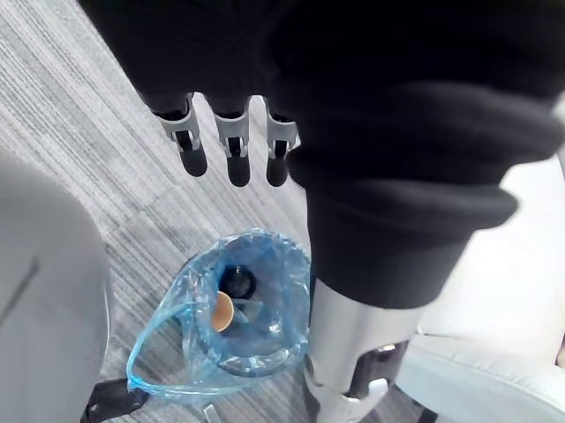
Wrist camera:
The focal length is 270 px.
Which is closer to the camera if you compare the translucent blue bag at pixel (176,343) and point (486,288)?
(a) point (486,288)
(b) the translucent blue bag at pixel (176,343)
-> a
If I'm looking through this camera, how far away is point (75,174)?
(a) 34.8 inches
(b) 19.6 inches
(c) 61.6 inches
-> b
How far is the translucent blue bag at pixel (176,343) away from point (259,241)?
(a) 2.7 inches
(b) 12.7 inches
(c) 4.5 inches
(d) 7.6 inches
-> b
What depth does the camera see point (259,241) at?
(a) 30.2 inches
(b) 10.1 inches
(c) 17.4 inches
-> c
Tell me the distance from the camera to point (337,330).
(a) 6.6 inches
(b) 1.6 inches
(c) 3.2 inches
(d) 13.6 inches
-> c
distance from camera to point (114,72)?
(a) 21.4 inches
(b) 12.5 inches
-> a
Estimate the real-world distance between point (114,72) and point (337,330).
(a) 112.2 inches
(b) 26.8 inches
(c) 13.1 inches
(d) 54.9 inches
-> b
40 inches — is point (94,90) closer than that to the camera?
(a) No
(b) Yes
-> b
